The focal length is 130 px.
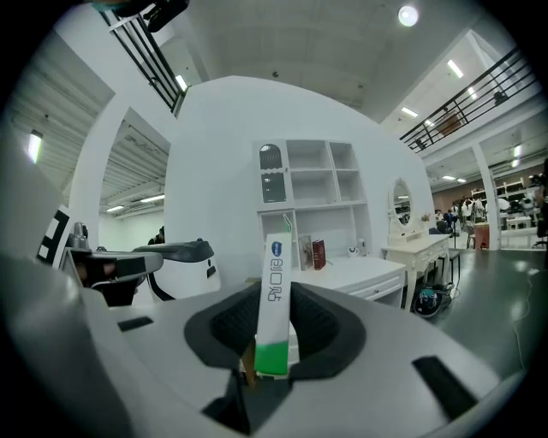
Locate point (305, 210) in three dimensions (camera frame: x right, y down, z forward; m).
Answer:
(0.261, -0.079, 1.170)

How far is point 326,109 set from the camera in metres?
1.454

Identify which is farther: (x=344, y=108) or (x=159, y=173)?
(x=159, y=173)

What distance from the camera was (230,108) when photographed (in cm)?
140.4

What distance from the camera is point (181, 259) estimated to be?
0.657 meters

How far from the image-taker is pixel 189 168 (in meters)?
1.312

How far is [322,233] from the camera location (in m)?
1.279

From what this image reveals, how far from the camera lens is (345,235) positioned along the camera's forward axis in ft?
4.222

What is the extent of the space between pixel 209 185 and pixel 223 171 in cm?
21.9

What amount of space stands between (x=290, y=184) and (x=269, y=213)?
0.968 feet

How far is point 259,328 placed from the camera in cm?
8.3

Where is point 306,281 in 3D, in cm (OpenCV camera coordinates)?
(19.5, 41.1, 77.8)

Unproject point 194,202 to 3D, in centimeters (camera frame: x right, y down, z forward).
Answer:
(-90.3, -18.0, 127.9)

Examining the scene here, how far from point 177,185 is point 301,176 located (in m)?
1.420

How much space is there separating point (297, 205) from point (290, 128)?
97.8 cm

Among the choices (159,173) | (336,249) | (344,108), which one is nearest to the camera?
(336,249)

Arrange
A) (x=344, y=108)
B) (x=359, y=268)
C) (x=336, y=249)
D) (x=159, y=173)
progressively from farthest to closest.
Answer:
1. (x=159, y=173)
2. (x=344, y=108)
3. (x=336, y=249)
4. (x=359, y=268)

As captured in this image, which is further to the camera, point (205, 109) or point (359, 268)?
point (205, 109)

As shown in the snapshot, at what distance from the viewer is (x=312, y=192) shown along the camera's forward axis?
51.08 inches

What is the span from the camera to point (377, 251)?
128.4 centimetres

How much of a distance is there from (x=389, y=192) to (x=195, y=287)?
2.208 m

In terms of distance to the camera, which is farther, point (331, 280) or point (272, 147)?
point (272, 147)

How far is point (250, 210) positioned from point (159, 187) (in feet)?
9.533
